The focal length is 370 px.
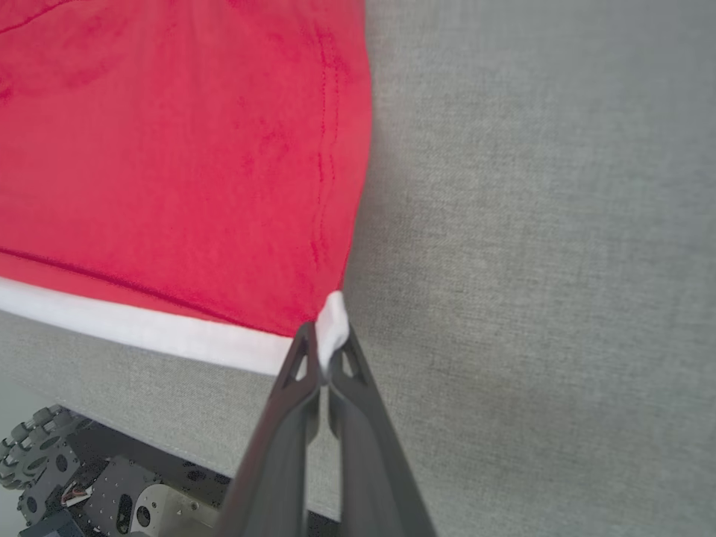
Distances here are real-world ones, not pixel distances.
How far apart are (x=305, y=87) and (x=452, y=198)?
2.86 inches

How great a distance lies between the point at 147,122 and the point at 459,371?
17.7 centimetres

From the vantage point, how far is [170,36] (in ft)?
0.545

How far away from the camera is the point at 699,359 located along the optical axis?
4.93 inches

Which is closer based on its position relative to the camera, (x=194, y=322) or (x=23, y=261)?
(x=194, y=322)

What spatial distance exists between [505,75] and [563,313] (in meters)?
0.090

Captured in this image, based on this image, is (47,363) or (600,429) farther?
(47,363)

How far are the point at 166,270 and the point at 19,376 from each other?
16.8 centimetres

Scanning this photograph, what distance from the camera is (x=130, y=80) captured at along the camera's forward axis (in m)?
0.173

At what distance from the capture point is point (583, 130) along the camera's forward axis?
0.140 m

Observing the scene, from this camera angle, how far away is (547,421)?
0.137 meters

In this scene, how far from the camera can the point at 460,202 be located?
0.147 metres

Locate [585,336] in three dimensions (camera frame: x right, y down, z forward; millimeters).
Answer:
(79, 24, 134)

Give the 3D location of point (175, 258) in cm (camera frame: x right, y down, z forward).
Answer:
(-8.2, -0.5, 15.8)

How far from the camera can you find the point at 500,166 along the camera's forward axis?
14.5cm

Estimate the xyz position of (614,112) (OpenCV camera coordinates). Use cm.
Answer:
(8.8, -5.3, 13.8)

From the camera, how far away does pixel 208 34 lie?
6.26 inches

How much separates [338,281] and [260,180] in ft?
0.178

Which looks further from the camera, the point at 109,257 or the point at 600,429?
the point at 109,257

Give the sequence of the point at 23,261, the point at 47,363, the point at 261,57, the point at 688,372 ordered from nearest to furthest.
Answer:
the point at 688,372 → the point at 261,57 → the point at 23,261 → the point at 47,363

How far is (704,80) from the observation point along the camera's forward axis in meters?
0.132

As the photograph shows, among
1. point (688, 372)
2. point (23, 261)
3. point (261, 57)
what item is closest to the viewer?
point (688, 372)

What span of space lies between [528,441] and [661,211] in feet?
0.300
